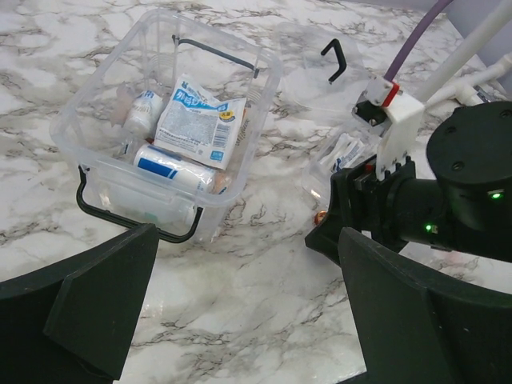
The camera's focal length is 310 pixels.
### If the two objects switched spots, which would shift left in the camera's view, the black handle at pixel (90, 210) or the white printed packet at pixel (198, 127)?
the white printed packet

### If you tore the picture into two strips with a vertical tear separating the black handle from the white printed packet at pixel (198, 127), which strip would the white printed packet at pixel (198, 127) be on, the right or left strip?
right

